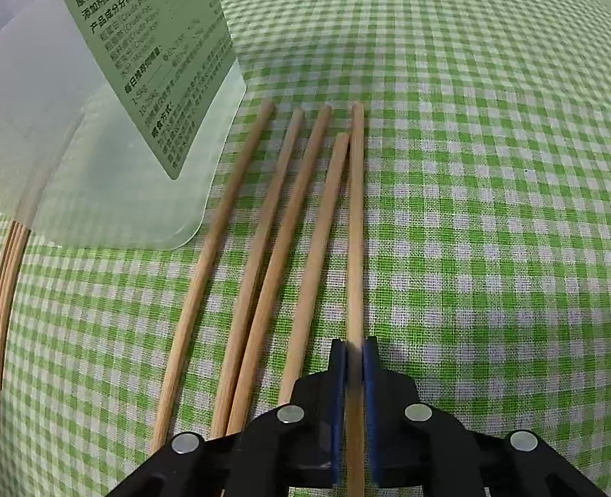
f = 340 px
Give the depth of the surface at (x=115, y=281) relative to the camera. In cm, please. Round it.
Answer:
16 cm
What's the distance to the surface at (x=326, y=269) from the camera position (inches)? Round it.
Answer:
6 in
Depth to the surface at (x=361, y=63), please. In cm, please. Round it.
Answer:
19 cm
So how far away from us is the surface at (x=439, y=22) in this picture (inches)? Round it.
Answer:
8 in
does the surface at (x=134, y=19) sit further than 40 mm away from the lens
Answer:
yes
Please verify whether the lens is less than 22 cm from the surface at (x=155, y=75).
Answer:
yes
